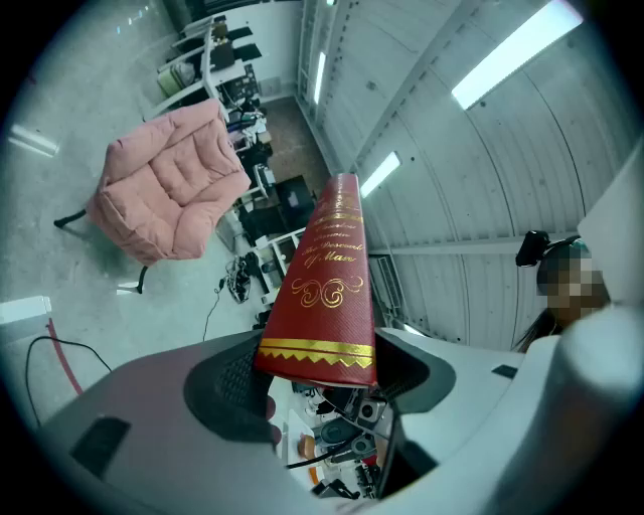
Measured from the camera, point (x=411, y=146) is 166 cm away.
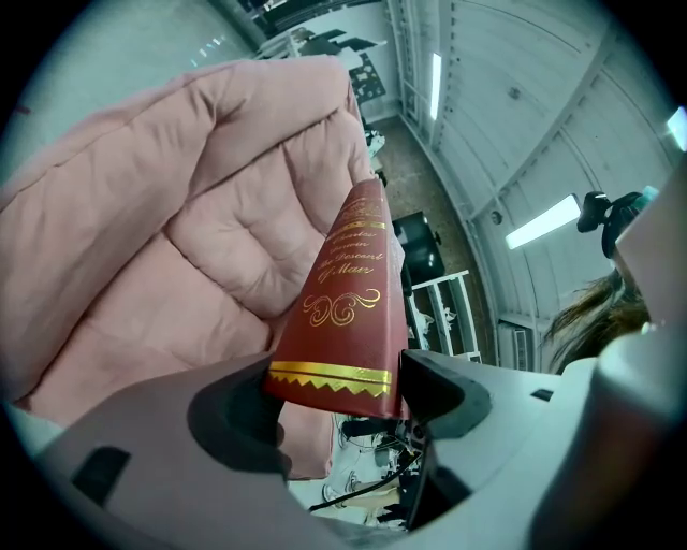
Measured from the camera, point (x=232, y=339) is 30 cm away.
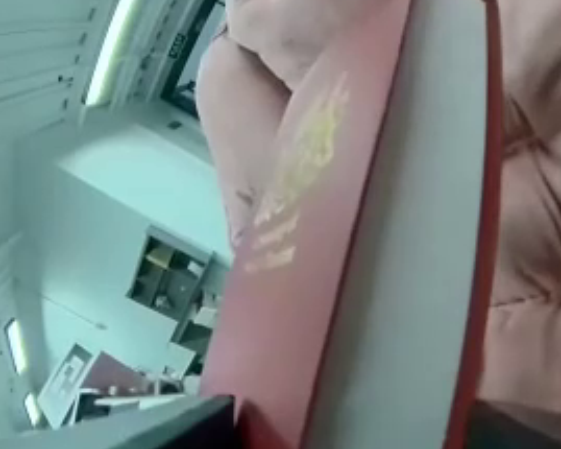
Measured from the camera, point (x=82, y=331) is 373 cm away.
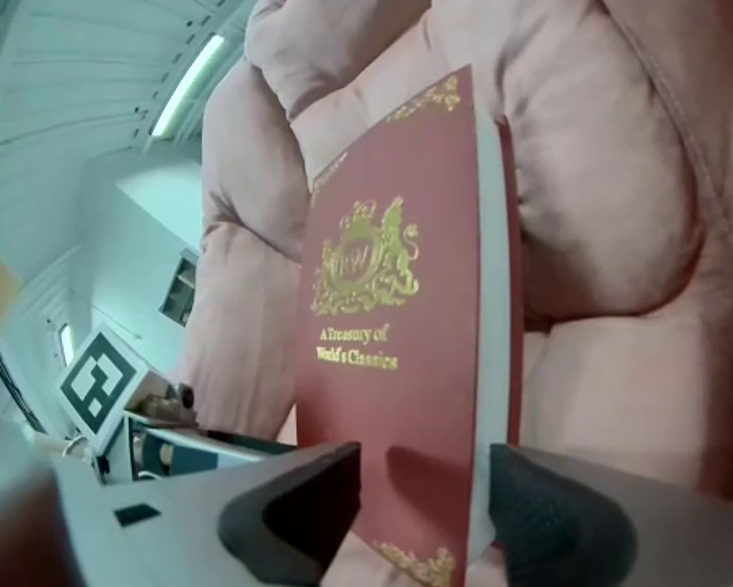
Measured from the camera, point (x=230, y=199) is 32 cm away.
